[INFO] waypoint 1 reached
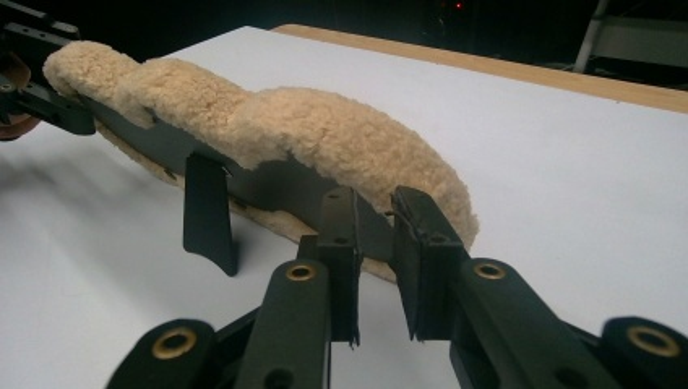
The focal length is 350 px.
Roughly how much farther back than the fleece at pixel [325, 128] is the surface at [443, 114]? It's 9.3 inches deeper.
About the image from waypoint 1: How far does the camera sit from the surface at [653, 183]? Around 10.5 inches.
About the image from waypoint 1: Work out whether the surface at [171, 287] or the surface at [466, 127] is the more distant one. It would be the surface at [466, 127].
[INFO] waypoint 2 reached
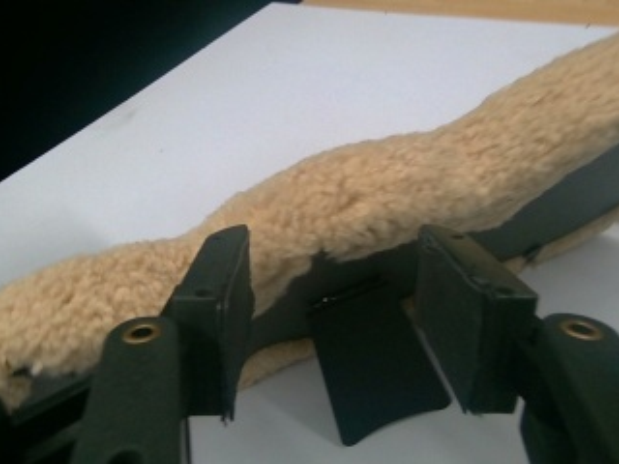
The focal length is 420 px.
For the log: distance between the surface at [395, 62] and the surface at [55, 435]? 15.7 inches
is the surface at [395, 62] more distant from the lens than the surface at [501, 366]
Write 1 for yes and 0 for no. 1
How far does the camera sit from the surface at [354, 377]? It's about 7.6 inches away.
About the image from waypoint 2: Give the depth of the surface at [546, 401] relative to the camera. Around 2.5 inches.
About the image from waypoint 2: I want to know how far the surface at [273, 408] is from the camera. I'd say 8.0 inches.
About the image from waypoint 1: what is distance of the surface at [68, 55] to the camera It's about 8.4 inches away.
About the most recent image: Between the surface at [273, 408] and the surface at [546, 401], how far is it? I get 6.3 inches.
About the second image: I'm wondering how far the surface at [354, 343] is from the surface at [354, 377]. My estimate is 0.6 inches.
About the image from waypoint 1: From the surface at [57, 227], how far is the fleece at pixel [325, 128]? About 10.5 inches, straight-line.
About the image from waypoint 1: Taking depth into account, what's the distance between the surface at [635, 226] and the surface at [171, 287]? It comes to 12.2 inches.
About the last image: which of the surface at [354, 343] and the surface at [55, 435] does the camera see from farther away The surface at [354, 343] lies farther out.
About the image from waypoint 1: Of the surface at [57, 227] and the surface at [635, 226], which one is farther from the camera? The surface at [57, 227] is farther.
